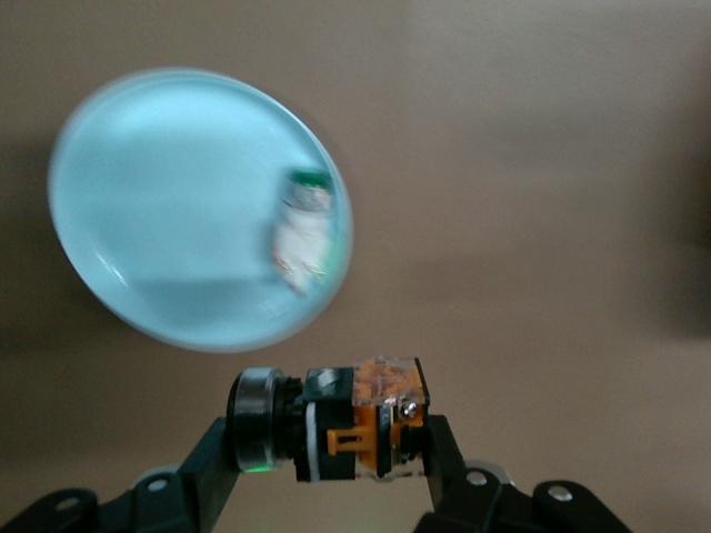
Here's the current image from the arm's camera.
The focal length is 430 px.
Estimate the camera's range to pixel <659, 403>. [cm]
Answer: Maybe 40.6 cm.
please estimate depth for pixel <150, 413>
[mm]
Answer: 361 mm, roughly.
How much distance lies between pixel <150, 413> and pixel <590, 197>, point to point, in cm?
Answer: I get 38.9 cm.
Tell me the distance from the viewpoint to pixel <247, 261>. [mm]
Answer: 305 mm, roughly.
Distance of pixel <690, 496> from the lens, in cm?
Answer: Roughly 46.9 cm from the viewpoint.
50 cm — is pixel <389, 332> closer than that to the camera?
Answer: yes
